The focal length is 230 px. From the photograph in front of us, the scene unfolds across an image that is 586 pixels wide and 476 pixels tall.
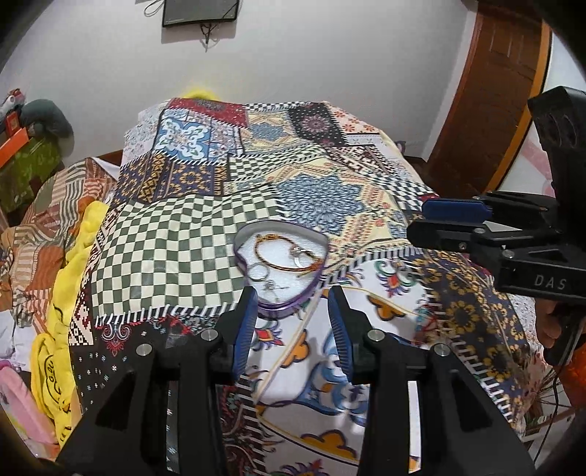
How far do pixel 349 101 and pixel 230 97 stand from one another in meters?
0.818

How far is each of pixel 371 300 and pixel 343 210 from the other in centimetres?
14.6

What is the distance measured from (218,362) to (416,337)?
17.6cm

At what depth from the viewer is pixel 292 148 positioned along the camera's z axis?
490mm

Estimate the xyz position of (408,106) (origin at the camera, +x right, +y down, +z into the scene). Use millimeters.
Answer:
(968, -1091, 1482)

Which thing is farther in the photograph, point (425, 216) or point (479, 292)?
point (479, 292)

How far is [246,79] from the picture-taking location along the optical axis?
1.069 m

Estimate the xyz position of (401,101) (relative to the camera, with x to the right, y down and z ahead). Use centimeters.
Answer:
(86.9, -108.9, 143.3)

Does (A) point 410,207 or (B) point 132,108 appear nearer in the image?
(A) point 410,207

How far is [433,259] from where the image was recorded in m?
0.262

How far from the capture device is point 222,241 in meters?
0.258

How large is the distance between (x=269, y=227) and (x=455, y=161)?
81.08 inches

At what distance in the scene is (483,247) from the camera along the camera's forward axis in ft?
0.299

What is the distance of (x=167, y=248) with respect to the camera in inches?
9.22

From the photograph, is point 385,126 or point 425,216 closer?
point 425,216

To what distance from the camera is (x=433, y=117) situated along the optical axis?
1614 millimetres

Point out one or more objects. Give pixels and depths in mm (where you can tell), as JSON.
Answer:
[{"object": "thin orange-brown bracelet", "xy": [289, 256]}, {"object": "patchwork bedspread", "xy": [190, 253], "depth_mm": 244}, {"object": "small silver ring", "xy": [259, 272]}]

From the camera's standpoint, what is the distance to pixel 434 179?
1.827m
